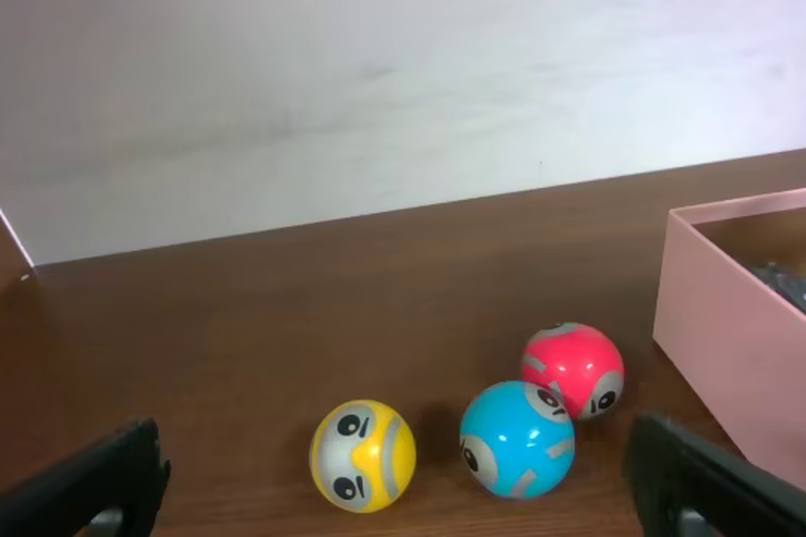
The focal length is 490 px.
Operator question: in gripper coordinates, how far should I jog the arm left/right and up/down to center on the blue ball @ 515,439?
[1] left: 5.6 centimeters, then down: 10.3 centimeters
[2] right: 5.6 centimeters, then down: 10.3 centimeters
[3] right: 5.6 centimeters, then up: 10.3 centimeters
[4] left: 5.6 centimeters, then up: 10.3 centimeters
[2] right: 5.6 centimeters, then down: 10.3 centimeters
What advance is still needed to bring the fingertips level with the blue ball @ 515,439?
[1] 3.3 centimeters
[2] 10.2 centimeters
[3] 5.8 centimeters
[2] 10.2 centimeters
